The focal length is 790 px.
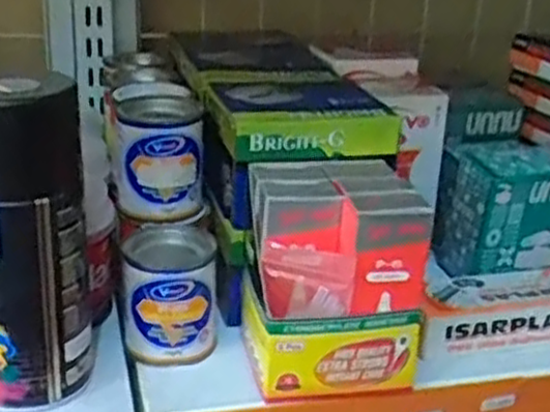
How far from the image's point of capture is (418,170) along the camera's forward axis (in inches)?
21.82

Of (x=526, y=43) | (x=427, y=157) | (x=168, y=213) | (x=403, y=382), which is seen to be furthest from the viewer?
(x=526, y=43)

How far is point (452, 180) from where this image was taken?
54.7cm

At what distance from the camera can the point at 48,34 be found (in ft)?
2.128

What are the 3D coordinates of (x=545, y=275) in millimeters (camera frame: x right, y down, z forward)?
(174, 45, 519)

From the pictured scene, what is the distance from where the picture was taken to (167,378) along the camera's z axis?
1.399ft

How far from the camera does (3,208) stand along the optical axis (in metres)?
0.348

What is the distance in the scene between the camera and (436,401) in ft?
1.433

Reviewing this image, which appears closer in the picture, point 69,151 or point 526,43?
point 69,151

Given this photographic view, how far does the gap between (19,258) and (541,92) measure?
1.420 feet

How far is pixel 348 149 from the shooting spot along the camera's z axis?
45.2 cm

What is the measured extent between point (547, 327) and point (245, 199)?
20.1 centimetres

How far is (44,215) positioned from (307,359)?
14.8 cm

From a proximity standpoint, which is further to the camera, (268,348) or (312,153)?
(312,153)

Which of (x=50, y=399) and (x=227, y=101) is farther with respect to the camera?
(x=227, y=101)

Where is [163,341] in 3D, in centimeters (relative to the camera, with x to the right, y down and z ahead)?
(-6.1, 7.4, 42.9)

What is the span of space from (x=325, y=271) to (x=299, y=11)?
1.212 feet

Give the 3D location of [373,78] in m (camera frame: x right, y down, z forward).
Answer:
(0.074, -0.096, 0.595)

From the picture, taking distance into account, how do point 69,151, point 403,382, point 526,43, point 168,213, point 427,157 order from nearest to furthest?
1. point 69,151
2. point 403,382
3. point 168,213
4. point 427,157
5. point 526,43

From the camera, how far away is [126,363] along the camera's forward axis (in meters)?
0.443

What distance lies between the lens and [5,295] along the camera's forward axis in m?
0.366

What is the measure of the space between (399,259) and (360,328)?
40 millimetres

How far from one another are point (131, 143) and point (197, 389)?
143mm
